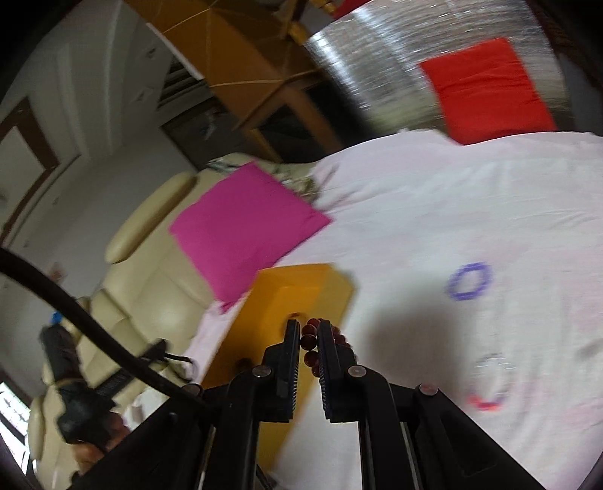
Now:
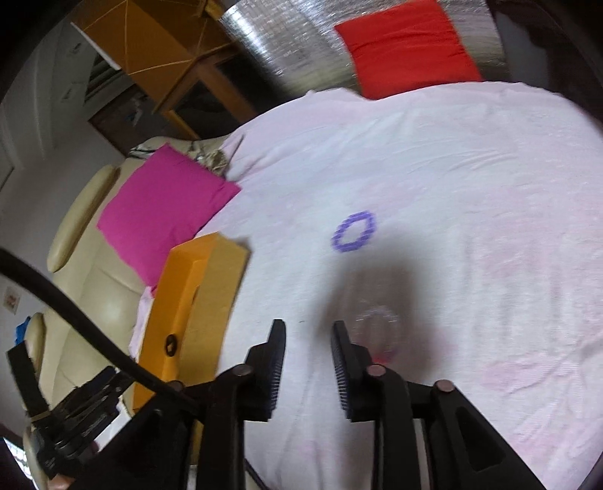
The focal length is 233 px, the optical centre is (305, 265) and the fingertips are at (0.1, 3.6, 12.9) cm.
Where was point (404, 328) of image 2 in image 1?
[513, 377]
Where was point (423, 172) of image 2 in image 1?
[525, 229]
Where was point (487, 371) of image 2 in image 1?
[572, 412]
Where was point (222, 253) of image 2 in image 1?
[333, 285]
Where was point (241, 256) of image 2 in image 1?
[347, 291]
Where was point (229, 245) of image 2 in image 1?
[338, 279]
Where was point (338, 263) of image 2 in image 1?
[453, 311]
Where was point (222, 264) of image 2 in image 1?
[331, 296]
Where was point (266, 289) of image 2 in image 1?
[373, 328]
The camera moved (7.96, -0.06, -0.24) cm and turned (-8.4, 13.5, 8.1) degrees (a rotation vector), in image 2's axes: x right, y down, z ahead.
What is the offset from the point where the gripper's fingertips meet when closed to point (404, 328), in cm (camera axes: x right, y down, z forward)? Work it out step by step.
In image 1: (513, 377)
Lens distortion: too large to triangulate
Depth ≈ 18.3 cm
Right of the camera ≈ 8.5 cm
Down from the camera ≈ 5.5 cm
From the fingertips = (right, down, depth) − fingertips = (8.5, 5.5, 18.3) − (0.1, 3.6, 12.9) = (8.4, 1.9, 5.4) cm
Between the fingers? no
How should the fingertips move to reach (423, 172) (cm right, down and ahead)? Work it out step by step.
In image 1: (525, 229)
Lens distortion: too large to triangulate
Depth ≈ 25.7 cm
Right of the camera ≈ 15.4 cm
Down from the camera ≈ -12.1 cm
From the fingertips = (right, down, depth) − fingertips = (15.4, -12.1, 25.7) − (0.1, 3.6, 12.9) = (15.3, -15.7, 12.8) cm
Between the fingers? no
